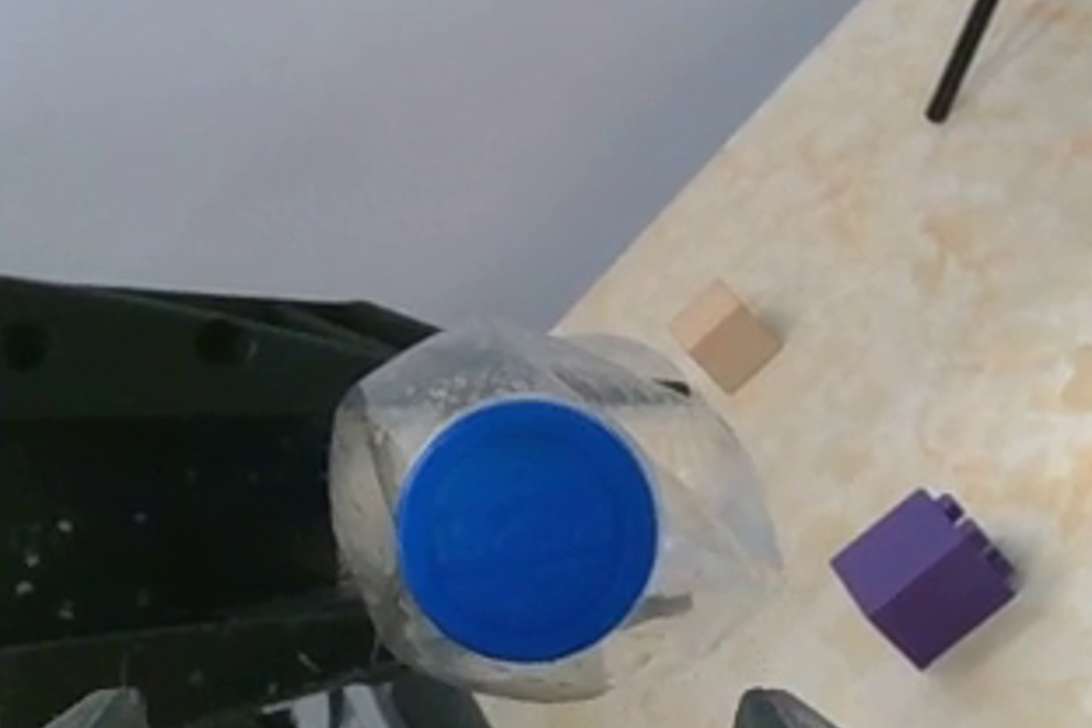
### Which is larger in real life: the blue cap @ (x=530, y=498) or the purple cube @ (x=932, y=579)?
the purple cube

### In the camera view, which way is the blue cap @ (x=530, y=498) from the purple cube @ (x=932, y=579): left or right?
left

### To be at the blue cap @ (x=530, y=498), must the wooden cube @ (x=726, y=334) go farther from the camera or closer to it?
closer

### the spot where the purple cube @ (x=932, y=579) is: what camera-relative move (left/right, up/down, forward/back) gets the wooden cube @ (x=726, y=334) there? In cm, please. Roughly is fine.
right by 3 centimeters / down by 9 centimeters / back by 17 centimeters

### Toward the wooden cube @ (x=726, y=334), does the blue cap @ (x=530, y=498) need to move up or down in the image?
up

